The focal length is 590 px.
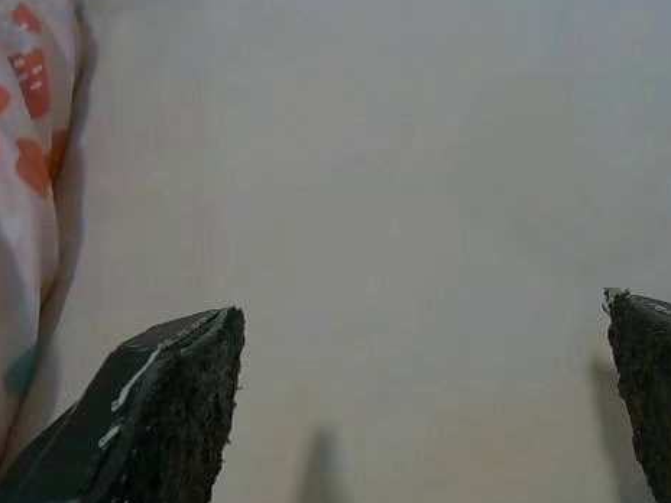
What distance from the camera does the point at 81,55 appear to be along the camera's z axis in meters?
0.420

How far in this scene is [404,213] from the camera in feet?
0.582

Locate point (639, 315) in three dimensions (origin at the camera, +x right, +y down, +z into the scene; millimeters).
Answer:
(48, 10, 90)

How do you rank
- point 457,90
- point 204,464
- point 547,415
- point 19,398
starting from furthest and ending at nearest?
point 19,398 → point 457,90 → point 547,415 → point 204,464

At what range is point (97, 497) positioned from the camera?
60 millimetres

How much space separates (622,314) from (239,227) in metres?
0.152

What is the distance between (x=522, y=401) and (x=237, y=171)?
0.516 ft

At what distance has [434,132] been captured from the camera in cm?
18.8

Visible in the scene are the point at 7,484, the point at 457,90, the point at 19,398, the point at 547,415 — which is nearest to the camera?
the point at 7,484

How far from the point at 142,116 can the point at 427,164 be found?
0.207 m

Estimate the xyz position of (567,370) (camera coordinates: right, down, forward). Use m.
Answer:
(0.049, 0.026, 0.123)

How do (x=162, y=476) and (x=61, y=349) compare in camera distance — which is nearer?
(x=162, y=476)

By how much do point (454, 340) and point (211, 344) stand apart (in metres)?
0.071

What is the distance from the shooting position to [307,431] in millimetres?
156

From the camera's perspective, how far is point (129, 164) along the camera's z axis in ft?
1.021

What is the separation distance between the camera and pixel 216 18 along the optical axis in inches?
13.73

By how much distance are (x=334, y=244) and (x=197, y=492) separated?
0.111 meters

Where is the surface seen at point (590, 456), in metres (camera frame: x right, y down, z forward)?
(0.049, 0.040, 0.111)

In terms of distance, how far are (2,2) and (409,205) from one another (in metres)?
0.301

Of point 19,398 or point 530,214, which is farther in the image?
point 19,398

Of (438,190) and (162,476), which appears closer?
(162,476)

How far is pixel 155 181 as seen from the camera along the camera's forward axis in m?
0.283

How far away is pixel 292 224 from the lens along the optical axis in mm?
206
